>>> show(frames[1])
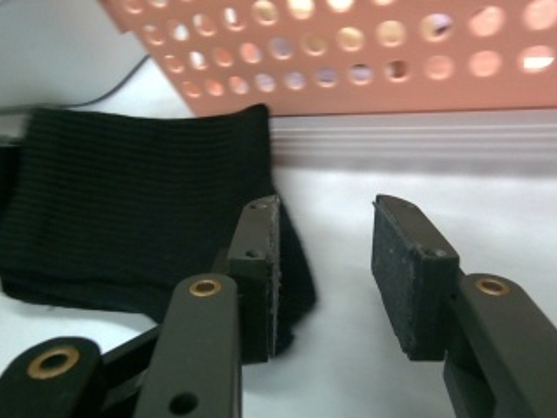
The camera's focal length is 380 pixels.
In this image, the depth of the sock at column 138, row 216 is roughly 15.6 cm.
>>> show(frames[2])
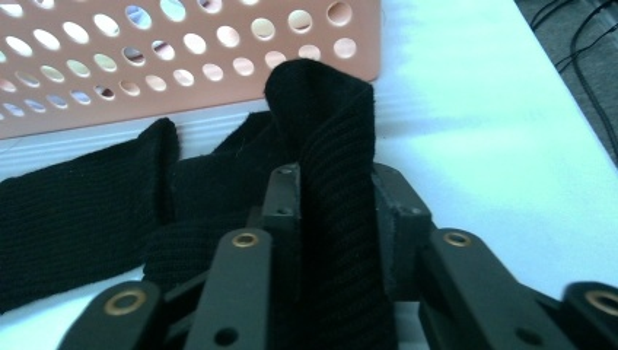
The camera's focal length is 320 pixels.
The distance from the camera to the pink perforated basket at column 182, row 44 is 13.0 cm.
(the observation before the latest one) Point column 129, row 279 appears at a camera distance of 14.3 cm.
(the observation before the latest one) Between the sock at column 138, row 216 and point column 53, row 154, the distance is 5.1 cm.
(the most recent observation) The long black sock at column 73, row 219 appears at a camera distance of 12.4 cm.
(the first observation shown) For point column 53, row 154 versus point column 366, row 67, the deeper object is point column 53, row 154.
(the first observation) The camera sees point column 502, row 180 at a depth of 12.1 cm.
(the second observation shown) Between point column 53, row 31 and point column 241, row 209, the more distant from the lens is point column 53, row 31.
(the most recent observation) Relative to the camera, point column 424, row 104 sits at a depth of 13.1 cm.
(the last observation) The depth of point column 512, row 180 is 10.5 cm.
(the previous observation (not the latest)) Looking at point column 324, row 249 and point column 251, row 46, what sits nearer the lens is point column 324, row 249.
